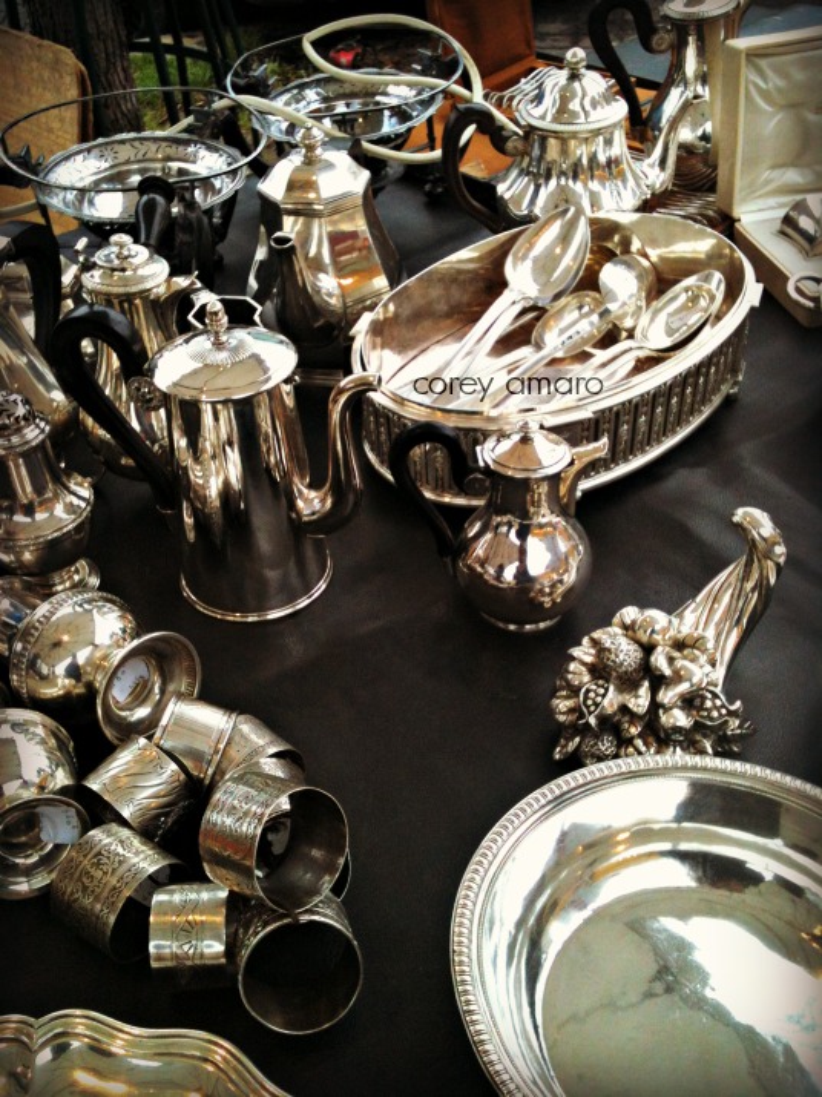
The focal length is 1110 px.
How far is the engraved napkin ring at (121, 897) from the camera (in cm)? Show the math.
Endpoints: (51, 882), (147, 941)
True span ≈ 5.2 cm
Span in the image = √((147 - 51)² + (941 - 882)²) = 113 px
Distance = focal length × true span / span in the image = 1110 × 5.2 / 113 = 51.1 cm
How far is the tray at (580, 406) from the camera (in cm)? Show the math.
Endpoints: (350, 358), (761, 300)
True span ≈ 32.6 cm
Span in the image = √((761 - 350)² + (358 - 300)²) = 415 px
Distance = focal length × true span / span in the image = 1110 × 32.6 / 415 = 87.2 cm
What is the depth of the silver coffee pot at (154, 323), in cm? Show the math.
Endpoints: (155, 253), (95, 451)
True span ≈ 16.0 cm
Span in the image = √((155 - 95)² + (451 - 253)²) = 207 px
Distance = focal length × true span / span in the image = 1110 × 16.0 / 207 = 85.8 cm
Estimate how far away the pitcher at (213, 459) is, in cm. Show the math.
Endpoints: (58, 377), (376, 379)
True span ≈ 18.5 cm
Span in the image = √((376 - 58)² + (379 - 377)²) = 318 px
Distance = focal length × true span / span in the image = 1110 × 18.5 / 318 = 64.6 cm
